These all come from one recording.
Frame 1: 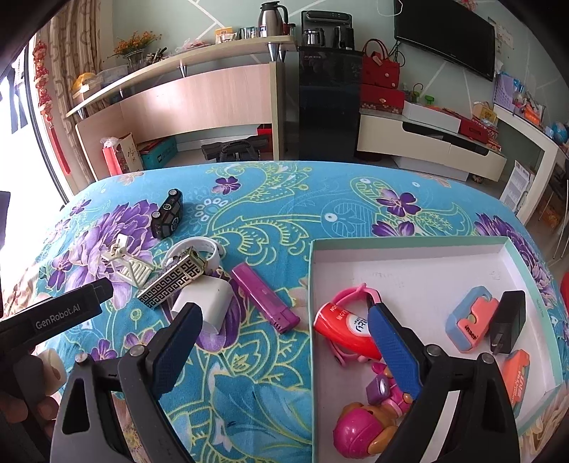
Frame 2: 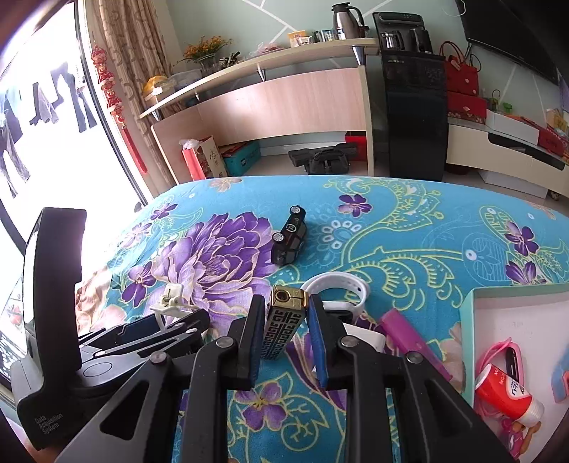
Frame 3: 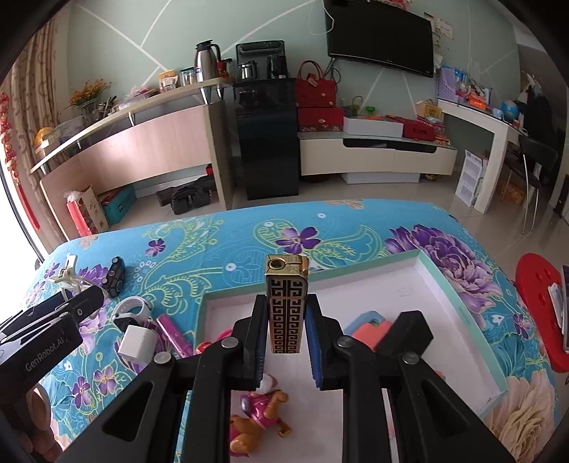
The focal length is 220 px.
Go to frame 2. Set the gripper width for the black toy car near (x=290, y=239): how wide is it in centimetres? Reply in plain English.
I'd estimate 2.7 cm.
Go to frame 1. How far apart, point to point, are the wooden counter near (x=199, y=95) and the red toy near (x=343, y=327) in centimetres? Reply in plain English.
The distance is about 147.8 cm.
